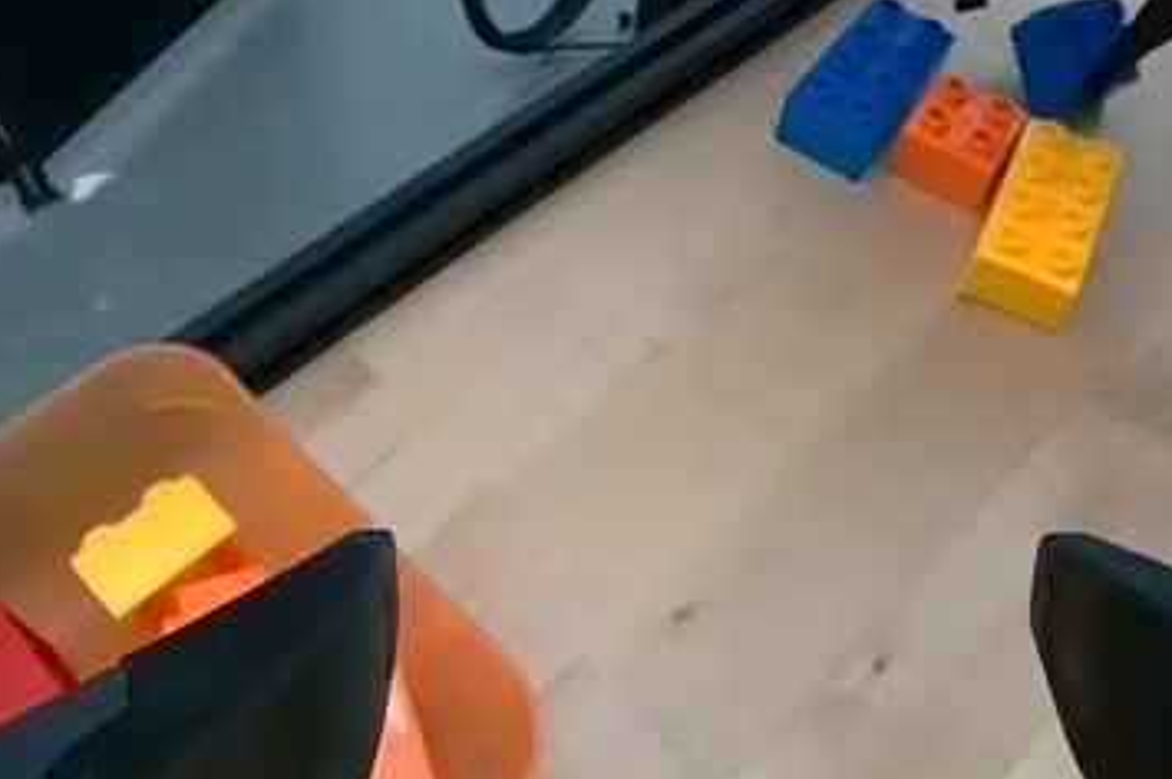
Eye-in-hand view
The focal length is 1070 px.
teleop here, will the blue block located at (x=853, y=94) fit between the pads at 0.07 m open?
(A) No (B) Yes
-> (B)
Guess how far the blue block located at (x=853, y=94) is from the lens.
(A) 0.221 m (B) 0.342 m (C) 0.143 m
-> (B)
